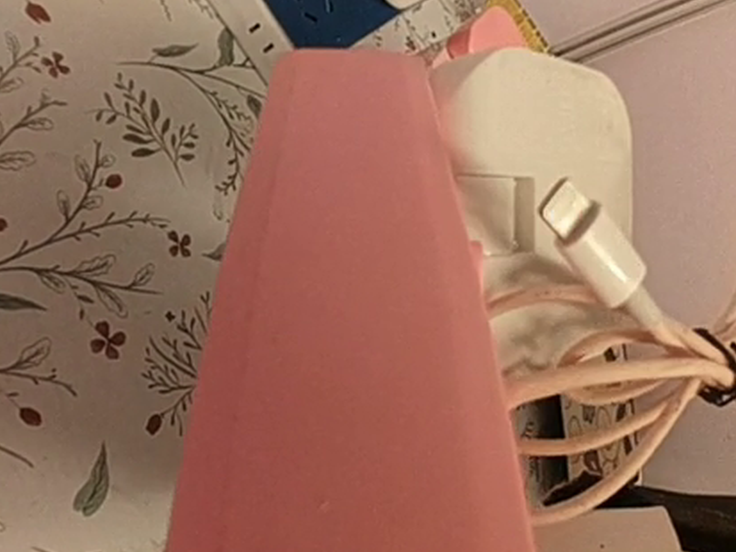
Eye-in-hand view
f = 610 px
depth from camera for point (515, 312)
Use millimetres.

About 117 millimetres from the camera.

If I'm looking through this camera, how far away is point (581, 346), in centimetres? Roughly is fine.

Approximately 12 centimetres.

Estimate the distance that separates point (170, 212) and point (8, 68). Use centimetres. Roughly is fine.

It's about 9 centimetres.

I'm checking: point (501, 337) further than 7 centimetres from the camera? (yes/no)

yes

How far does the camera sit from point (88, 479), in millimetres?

Looks like 188 millimetres.

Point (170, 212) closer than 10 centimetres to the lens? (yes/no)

no

